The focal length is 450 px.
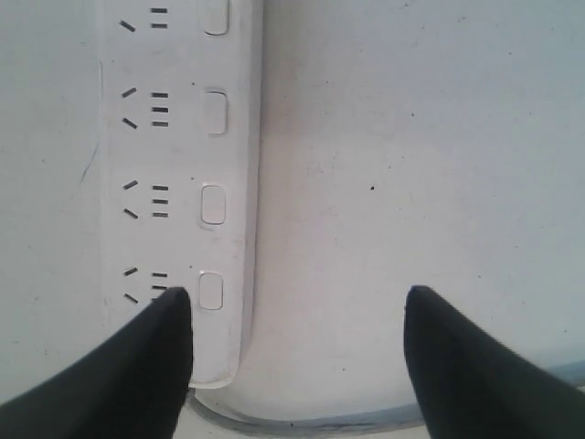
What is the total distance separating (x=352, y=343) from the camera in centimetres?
23.9

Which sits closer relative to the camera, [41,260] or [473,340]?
[473,340]

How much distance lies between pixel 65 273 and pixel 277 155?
141mm

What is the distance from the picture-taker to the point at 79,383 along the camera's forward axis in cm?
7.4

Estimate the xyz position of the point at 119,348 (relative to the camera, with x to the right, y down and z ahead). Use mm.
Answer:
(-32, 28, 86)

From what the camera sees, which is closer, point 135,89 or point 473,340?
point 473,340

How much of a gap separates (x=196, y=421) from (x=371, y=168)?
0.572ft

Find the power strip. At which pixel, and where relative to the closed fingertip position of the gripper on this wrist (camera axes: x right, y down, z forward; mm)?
[183, 138], offset (-52, -60, 91)

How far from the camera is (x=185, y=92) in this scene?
0.681 ft

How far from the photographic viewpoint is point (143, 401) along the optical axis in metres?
0.086

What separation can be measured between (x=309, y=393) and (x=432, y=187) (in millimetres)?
130

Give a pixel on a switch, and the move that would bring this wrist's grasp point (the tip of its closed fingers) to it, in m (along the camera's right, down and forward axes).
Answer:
(211, 291), offset (-0.040, 0.013, 0.098)

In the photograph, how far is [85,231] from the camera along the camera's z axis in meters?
0.254

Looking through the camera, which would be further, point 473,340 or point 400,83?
point 400,83

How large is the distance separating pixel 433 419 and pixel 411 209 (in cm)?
13.6

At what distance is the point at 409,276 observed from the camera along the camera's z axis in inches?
9.04

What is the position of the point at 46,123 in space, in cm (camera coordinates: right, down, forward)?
(-13.4, -4.2, 24.8)

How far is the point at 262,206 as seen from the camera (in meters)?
0.234

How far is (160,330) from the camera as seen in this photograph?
0.310ft
